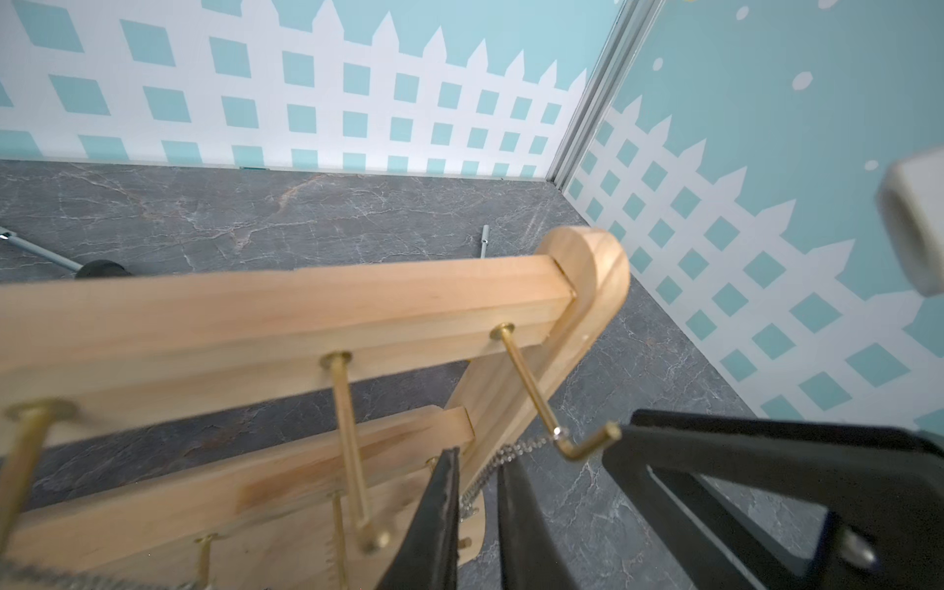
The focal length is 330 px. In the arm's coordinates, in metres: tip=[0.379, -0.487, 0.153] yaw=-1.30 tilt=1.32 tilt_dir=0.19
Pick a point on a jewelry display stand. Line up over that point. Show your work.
Jewelry display stand: at (286, 306)
Where the gripper would land: (476, 472)
Gap right in the picture ~ -0.050 m
Gap up in the picture ~ 0.006 m
Picture right, in the arm's axes = (cos(yaw), sin(yaw)) = (cos(-1.30), sin(-1.30)) = (0.267, -0.964)
Picture up, in the arm's axes = (-sin(yaw), cos(yaw)) = (0.964, 0.267)
Move = gap right * picture right + gap up * picture up = -0.050 * (0.267, -0.964) + 0.006 * (0.964, 0.267) = (-0.008, 0.050) m
New position = tip + move = (0.379, -0.487) + (-0.008, 0.050) = (0.371, -0.437) m
Length of the move = sqrt((-0.008)**2 + 0.050**2) = 0.051 m
Lined up before moving (within 0.02 m)? 0.051 >= 0.02, so no
